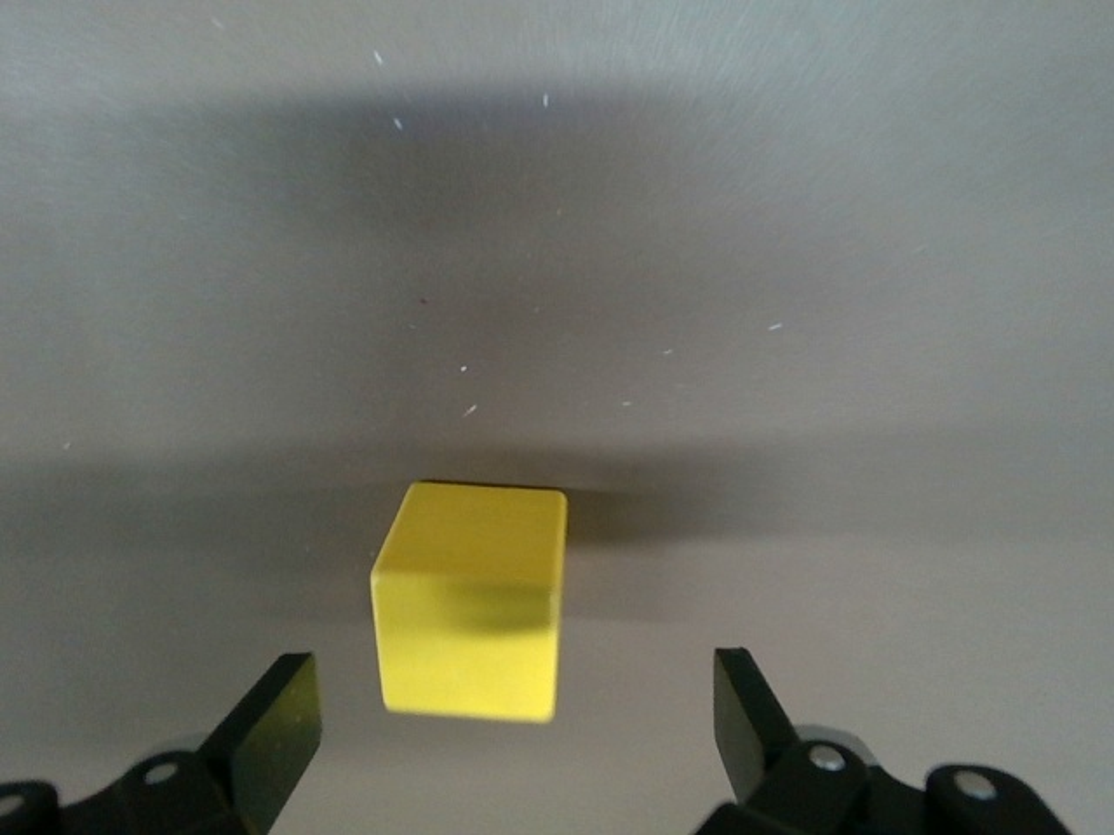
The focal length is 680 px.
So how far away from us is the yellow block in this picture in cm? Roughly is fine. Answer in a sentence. The estimated depth of the yellow block from the camera is 18 centimeters.
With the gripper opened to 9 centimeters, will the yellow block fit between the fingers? yes
